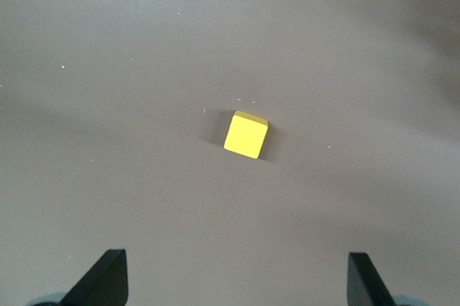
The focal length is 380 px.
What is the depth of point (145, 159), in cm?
57.8
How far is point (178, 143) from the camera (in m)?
0.572
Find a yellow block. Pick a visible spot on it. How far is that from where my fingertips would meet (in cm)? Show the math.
Where the fingertips would meet: at (241, 261), depth ~ 16.4 cm
Yellow block: at (247, 128), depth ~ 51.1 cm
Ahead = object depth - fingertip depth = 51.1 - 16.4 = 34.7 cm
Right of the fingertips ~ -1.4 cm
Down from the fingertips ~ -5.5 cm
Total distance = sqrt(ahead**2 + right**2 + down**2) = sqrt(34.7**2 + (-1.4)**2 + (-5.5)**2) = 35.2 cm
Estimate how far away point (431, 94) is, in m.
0.547
